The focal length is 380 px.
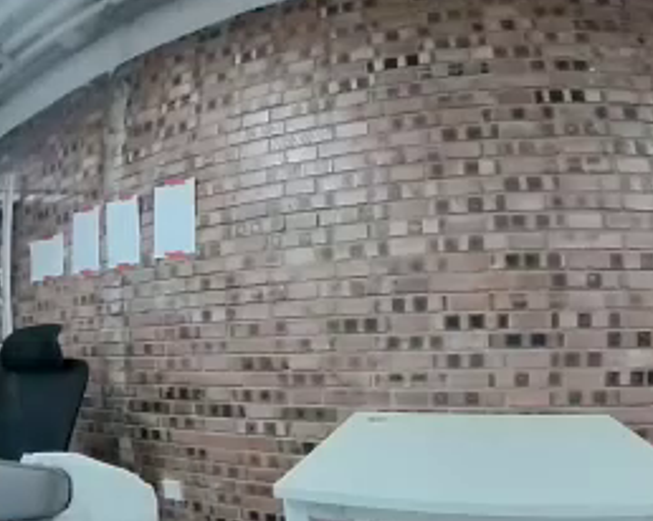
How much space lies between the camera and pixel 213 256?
4.723 ft

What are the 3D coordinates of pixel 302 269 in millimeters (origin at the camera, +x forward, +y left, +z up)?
(1310, 82, -29)

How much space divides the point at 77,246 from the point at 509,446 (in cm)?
197.6

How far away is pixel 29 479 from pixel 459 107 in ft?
4.49

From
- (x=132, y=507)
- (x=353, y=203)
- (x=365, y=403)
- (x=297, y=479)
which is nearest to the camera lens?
(x=132, y=507)

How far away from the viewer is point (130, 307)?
61.16 inches

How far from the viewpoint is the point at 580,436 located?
0.74 m

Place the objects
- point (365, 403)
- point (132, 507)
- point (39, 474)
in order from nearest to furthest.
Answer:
point (39, 474)
point (132, 507)
point (365, 403)

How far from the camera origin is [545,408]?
0.98 metres

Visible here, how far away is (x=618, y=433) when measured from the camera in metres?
0.73

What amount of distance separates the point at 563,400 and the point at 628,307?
35.3 cm

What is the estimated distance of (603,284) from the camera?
991mm

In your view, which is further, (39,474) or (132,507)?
(132,507)

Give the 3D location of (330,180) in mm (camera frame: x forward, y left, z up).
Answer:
(1327, -12, 272)

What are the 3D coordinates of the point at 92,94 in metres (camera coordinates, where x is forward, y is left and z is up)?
(1.859, 1.207, 0.910)

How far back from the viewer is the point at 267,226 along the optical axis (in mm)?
1382

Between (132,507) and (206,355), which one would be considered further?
(206,355)

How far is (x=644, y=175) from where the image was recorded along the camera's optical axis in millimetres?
998

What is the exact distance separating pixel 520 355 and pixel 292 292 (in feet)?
2.53

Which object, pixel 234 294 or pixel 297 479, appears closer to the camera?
pixel 297 479

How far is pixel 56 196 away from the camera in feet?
6.05

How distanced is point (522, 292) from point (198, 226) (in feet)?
3.87

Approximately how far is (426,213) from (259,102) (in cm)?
78.0
